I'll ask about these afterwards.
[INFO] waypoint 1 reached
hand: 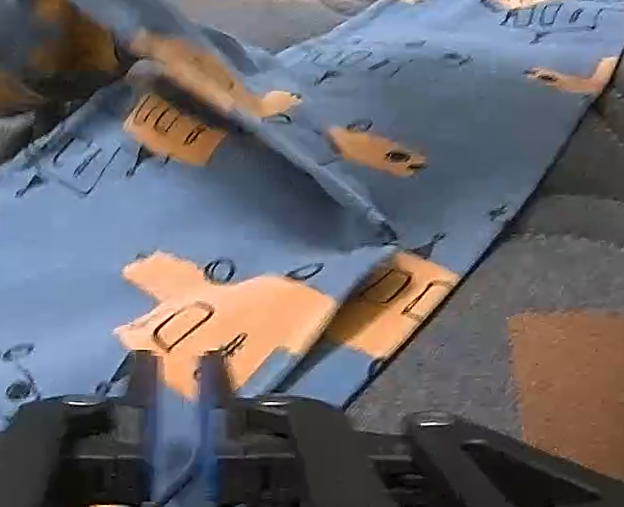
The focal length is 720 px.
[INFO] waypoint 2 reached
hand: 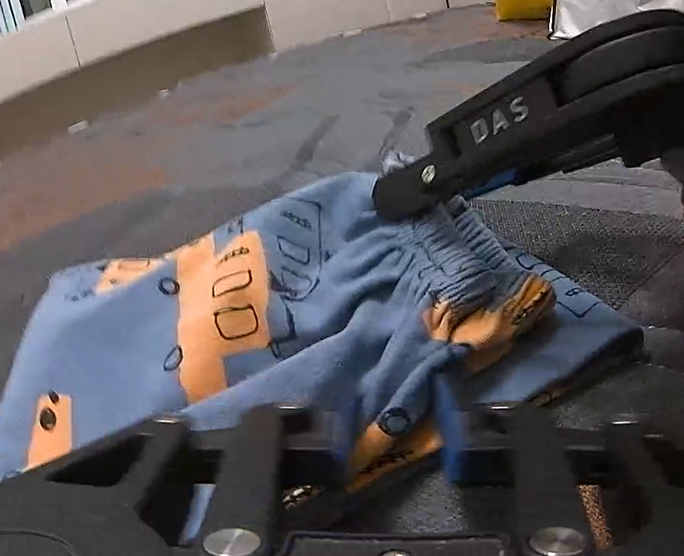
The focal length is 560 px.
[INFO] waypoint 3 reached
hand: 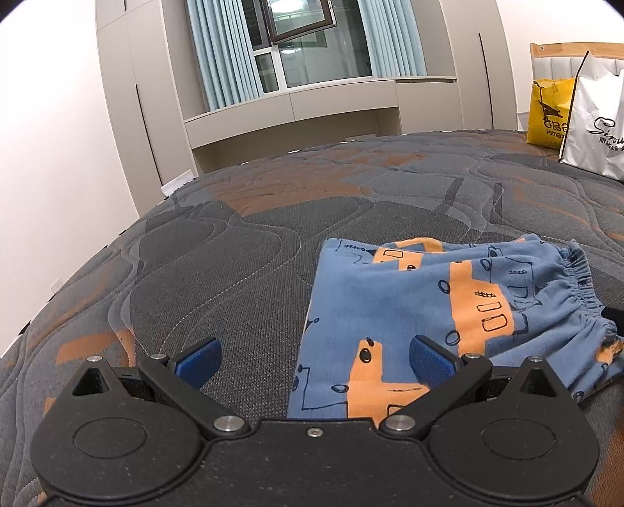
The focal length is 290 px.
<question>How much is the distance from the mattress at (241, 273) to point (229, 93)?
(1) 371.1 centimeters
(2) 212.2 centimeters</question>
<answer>(2) 212.2 centimeters</answer>
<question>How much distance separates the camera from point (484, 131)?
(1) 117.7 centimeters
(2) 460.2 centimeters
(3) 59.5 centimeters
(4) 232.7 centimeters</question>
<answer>(1) 117.7 centimeters</answer>
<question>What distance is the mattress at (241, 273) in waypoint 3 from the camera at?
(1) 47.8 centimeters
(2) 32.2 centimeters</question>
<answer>(2) 32.2 centimeters</answer>
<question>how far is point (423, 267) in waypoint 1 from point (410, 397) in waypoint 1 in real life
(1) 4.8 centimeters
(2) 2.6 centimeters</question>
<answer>(1) 4.8 centimeters</answer>
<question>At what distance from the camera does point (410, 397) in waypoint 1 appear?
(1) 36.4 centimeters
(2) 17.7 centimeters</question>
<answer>(2) 17.7 centimeters</answer>
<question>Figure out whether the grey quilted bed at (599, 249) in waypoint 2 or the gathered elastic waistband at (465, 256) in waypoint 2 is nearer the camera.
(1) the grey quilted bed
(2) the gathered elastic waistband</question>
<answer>(2) the gathered elastic waistband</answer>
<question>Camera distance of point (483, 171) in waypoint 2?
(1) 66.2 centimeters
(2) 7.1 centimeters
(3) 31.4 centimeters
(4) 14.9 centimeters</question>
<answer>(4) 14.9 centimeters</answer>
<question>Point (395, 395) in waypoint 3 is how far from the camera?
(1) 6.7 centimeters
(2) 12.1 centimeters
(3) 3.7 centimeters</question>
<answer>(2) 12.1 centimeters</answer>
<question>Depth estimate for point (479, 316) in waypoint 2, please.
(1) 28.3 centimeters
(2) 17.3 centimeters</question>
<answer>(2) 17.3 centimeters</answer>
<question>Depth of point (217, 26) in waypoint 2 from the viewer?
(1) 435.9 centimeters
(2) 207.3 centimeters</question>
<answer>(2) 207.3 centimeters</answer>
